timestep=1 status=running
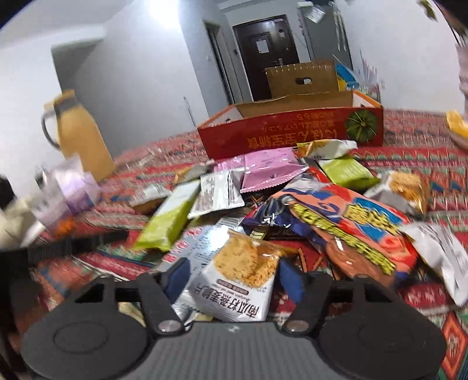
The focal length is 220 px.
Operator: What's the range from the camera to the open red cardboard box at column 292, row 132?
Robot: 33.9 centimeters
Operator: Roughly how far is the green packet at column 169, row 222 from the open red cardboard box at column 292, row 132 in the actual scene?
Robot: 24.6 centimeters
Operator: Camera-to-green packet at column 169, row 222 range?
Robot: 23.4 centimeters
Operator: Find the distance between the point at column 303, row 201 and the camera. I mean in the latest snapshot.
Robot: 17.2 centimeters
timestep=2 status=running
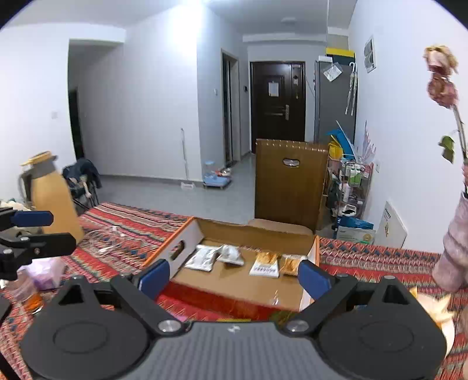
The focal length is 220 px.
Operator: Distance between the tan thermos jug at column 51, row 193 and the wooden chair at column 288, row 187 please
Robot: 107.9 centimeters
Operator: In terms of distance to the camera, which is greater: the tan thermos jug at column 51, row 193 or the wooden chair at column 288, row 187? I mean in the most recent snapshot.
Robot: The wooden chair
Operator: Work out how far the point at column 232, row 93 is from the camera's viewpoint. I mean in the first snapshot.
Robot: 357.9 centimeters
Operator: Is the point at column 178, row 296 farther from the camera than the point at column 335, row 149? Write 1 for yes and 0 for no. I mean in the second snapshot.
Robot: 0
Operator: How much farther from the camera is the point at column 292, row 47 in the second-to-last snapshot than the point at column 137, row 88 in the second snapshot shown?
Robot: 82.1 centimeters
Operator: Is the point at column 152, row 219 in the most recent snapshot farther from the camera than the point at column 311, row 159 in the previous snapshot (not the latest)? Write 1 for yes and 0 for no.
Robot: 1
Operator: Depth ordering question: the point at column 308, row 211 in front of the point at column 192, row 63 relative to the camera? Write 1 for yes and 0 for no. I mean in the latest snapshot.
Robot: 1
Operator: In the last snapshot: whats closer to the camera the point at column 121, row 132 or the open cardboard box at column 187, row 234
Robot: The open cardboard box at column 187, row 234
